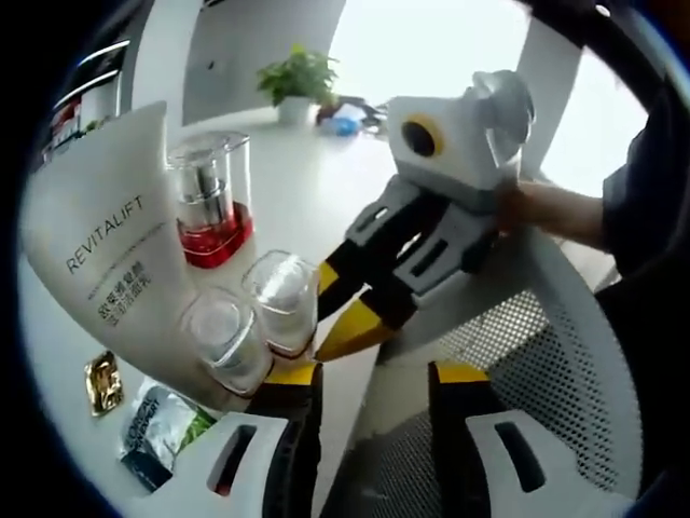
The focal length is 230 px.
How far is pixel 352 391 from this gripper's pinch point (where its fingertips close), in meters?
0.07

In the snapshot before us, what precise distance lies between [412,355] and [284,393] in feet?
0.49

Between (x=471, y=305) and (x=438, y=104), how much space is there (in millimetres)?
143

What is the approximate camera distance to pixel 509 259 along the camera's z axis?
0.14m

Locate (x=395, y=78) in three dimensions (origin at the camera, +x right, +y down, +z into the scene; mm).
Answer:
(257, -1652, 1507)

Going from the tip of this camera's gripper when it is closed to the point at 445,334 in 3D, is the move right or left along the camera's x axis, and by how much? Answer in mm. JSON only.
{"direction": "right", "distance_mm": 71}

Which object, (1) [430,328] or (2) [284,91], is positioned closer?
(1) [430,328]

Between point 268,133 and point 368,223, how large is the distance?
2.375ft

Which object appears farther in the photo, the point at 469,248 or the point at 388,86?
the point at 388,86

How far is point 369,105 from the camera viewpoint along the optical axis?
3.533ft

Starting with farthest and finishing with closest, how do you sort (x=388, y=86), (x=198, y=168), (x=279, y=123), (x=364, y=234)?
(x=388, y=86), (x=279, y=123), (x=364, y=234), (x=198, y=168)

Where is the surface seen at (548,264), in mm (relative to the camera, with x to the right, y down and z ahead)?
(120, 0, 116)

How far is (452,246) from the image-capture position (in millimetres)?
115

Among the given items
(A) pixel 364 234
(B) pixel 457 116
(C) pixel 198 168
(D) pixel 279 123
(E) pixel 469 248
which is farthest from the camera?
(D) pixel 279 123

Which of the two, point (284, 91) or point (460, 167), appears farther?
point (284, 91)

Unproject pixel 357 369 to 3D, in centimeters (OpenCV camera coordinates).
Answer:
(-0.7, 8.8, 18.0)

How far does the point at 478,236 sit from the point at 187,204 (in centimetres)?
13.2

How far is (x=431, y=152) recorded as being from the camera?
0.342 feet

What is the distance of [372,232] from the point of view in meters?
0.14

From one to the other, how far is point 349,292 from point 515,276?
117 mm

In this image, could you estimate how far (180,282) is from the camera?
0.06 meters

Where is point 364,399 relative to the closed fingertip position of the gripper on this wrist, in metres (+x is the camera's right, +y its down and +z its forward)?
(0.002, 0.058, 0.038)

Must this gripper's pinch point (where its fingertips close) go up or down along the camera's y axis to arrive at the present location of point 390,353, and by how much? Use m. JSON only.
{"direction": "down", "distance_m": 0.031}

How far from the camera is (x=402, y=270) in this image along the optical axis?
0.12m

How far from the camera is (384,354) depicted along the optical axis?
0.656ft

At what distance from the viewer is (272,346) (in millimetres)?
91

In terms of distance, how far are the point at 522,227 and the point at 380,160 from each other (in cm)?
54.5
